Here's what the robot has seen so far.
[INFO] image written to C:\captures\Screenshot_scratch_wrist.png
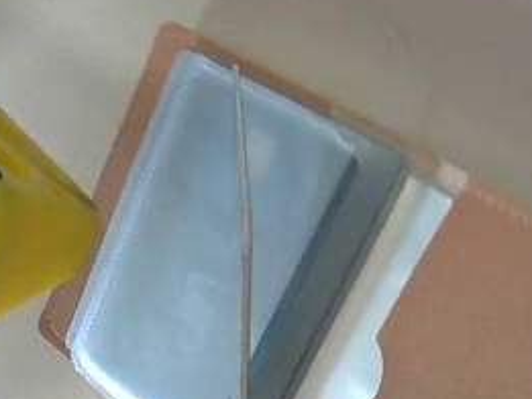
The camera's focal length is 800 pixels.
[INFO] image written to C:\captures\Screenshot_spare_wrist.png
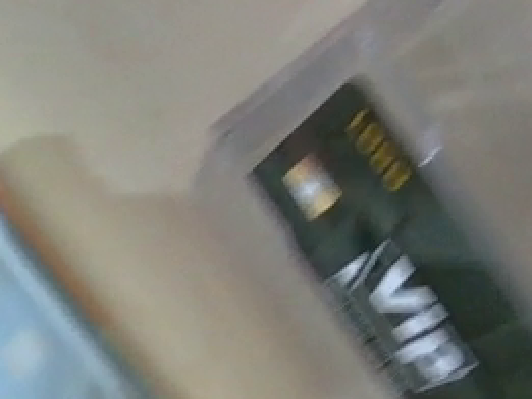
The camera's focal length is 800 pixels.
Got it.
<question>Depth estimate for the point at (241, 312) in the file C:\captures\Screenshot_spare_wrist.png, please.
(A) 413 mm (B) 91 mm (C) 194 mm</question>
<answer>C</answer>
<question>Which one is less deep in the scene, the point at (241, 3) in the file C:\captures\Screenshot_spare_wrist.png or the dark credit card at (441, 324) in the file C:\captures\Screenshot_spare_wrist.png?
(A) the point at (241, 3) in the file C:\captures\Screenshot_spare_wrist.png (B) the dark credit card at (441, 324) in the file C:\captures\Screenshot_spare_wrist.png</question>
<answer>B</answer>
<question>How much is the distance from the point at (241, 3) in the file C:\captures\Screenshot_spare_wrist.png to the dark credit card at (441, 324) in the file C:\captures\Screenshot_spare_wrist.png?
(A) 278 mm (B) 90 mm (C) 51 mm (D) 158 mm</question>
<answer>B</answer>
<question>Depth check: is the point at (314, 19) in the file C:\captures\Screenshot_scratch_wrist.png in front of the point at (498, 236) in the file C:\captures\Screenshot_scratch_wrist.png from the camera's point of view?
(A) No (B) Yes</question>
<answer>A</answer>
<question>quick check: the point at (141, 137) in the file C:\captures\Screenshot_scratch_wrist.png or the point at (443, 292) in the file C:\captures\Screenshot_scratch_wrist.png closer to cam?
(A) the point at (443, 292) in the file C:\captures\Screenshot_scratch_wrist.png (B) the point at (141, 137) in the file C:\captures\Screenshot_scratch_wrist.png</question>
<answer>A</answer>
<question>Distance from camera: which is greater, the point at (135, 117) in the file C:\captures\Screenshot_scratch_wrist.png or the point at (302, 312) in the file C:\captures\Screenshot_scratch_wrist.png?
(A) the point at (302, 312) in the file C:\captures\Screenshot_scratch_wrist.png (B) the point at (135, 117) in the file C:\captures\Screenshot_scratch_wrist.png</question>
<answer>B</answer>
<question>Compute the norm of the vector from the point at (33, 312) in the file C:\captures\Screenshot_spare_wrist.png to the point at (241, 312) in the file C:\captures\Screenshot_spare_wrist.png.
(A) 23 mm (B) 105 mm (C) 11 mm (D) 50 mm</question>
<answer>D</answer>
